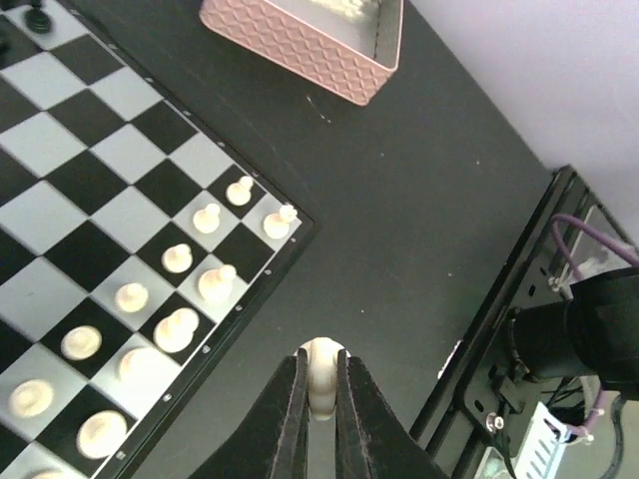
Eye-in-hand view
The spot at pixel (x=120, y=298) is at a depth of 21.1 cm.
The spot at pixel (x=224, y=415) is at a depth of 23.3 cm.
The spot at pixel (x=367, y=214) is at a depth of 34.1 cm.
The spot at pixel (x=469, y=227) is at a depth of 40.0 cm.
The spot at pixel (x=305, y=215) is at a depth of 29.0 cm.
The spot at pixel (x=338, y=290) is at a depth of 30.0 cm.
